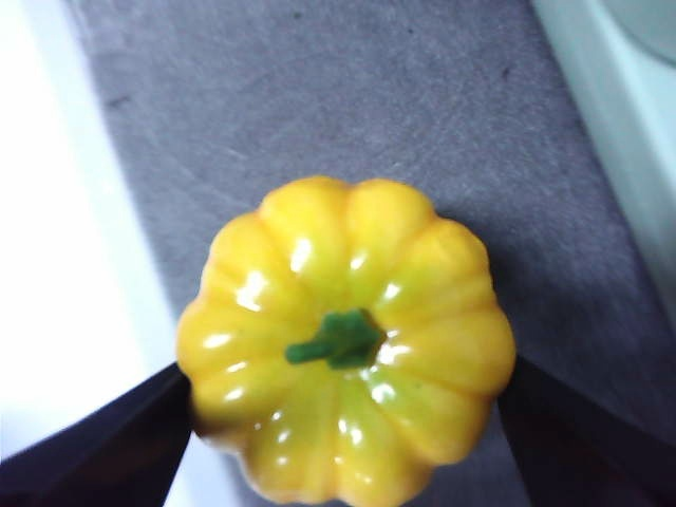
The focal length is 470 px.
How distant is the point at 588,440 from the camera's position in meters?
0.079

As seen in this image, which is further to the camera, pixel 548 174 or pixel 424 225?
pixel 548 174

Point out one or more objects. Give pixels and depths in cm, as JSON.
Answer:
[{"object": "pumpkin", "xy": [344, 337], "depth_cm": 9.3}]

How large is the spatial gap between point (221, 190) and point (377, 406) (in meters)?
0.109

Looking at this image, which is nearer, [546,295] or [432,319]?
[432,319]

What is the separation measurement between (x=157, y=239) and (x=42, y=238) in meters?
0.046

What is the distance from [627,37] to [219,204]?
13.1cm

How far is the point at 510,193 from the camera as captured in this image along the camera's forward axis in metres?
0.161

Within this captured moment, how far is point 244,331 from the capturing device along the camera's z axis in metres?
0.095

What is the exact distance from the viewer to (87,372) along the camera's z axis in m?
0.175

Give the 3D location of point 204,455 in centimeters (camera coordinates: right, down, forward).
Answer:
(-4.9, 7.0, 16.5)

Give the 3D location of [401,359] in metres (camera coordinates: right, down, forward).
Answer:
(0.011, 0.021, 0.094)

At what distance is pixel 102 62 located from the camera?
182mm

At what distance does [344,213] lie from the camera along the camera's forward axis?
0.102m

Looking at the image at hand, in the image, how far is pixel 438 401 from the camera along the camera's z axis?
9.1 cm

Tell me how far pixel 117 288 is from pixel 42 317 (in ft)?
0.103

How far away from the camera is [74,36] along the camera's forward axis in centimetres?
18.4

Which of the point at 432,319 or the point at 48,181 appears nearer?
the point at 432,319
